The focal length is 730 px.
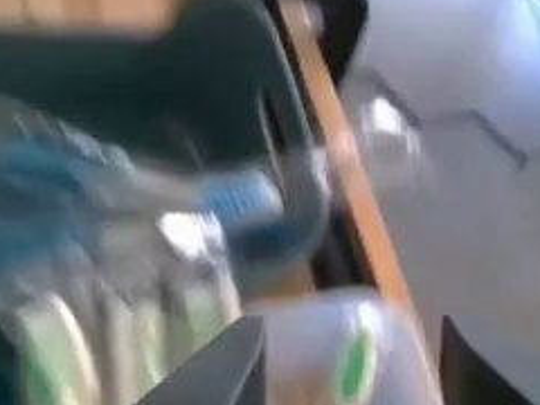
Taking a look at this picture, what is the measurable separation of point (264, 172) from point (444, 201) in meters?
1.361

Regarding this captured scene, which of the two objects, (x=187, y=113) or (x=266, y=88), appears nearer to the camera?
(x=266, y=88)

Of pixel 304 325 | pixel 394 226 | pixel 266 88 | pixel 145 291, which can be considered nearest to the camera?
pixel 145 291

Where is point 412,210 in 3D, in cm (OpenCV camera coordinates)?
(30.1, 1.7, 152.4)

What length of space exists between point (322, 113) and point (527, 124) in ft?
5.012

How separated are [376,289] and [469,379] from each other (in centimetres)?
23.4

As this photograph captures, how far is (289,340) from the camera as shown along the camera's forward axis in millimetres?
246

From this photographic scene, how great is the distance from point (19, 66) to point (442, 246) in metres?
1.272

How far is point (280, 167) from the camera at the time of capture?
0.254 m

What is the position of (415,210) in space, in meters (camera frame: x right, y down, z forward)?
(0.306, 0.017, 1.524)

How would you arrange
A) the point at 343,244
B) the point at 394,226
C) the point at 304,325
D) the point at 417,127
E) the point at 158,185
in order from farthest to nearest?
the point at 417,127 → the point at 394,226 → the point at 343,244 → the point at 158,185 → the point at 304,325

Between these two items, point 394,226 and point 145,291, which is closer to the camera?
point 145,291

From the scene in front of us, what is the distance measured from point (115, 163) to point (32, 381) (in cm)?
11.1

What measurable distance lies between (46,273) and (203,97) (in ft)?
0.495

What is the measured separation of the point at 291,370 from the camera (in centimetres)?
24.5

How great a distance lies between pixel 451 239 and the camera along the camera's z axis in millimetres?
1501

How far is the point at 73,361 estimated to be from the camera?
0.630 feet

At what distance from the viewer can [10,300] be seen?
197 millimetres

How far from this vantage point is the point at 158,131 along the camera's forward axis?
34.9cm

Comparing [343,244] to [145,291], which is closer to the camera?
[145,291]

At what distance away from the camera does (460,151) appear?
1.665 meters

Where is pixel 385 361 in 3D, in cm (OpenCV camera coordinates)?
(3.9, 5.3, 24.0)

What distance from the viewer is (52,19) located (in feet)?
1.257
